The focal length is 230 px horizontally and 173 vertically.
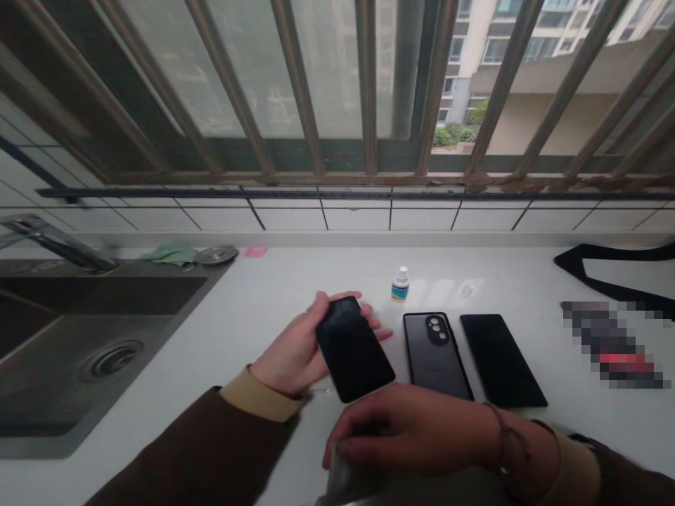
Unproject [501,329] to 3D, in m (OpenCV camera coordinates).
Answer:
(0.268, 0.170, 0.325)

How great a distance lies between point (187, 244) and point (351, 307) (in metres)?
0.483

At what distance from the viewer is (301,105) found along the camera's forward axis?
376 millimetres

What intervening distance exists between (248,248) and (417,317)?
0.450 meters

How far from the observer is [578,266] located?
0.418m

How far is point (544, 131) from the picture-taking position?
32.1 centimetres

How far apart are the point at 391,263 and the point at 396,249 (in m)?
0.048

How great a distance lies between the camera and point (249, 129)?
416 millimetres

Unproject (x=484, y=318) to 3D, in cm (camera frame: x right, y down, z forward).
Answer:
(25.2, 15.3, 34.7)

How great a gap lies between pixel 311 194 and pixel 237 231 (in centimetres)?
23.2

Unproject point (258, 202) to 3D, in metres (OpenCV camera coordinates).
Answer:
(-0.160, -0.141, 0.521)

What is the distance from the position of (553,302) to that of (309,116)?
0.619 m

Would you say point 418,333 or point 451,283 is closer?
point 418,333

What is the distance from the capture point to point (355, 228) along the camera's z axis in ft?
1.774

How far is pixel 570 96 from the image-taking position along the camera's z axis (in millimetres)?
282

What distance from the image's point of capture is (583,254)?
16.93 inches

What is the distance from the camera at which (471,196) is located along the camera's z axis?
424 millimetres

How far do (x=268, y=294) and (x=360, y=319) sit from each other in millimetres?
364

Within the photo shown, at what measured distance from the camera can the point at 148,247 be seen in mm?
604
